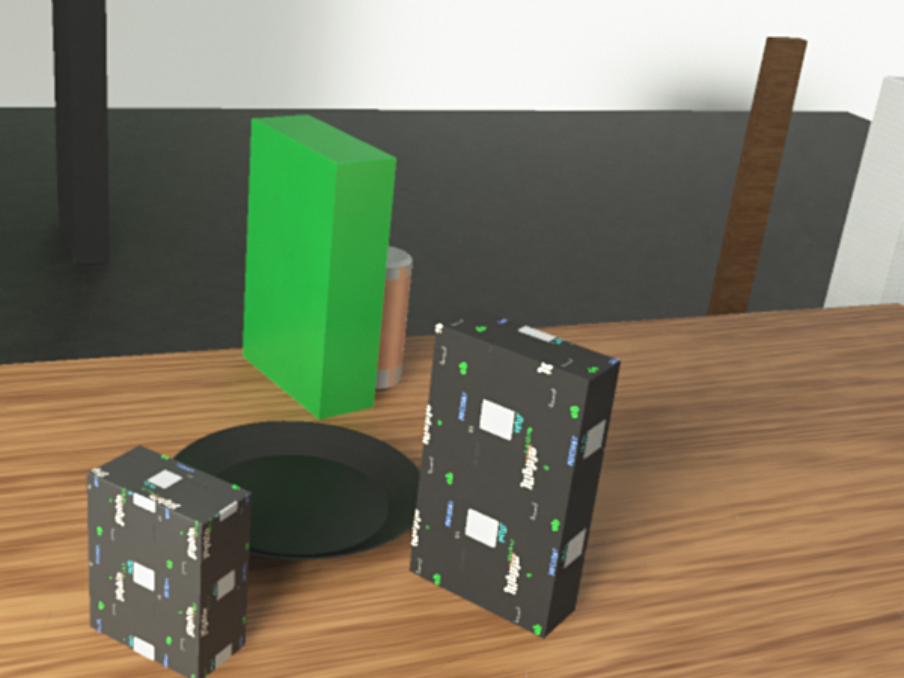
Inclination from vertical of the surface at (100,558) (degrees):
0°
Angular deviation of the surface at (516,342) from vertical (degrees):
90°
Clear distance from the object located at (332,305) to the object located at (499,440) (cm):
22.2 cm
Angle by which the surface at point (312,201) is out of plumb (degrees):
0°
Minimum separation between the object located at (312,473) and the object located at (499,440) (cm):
1.5 cm
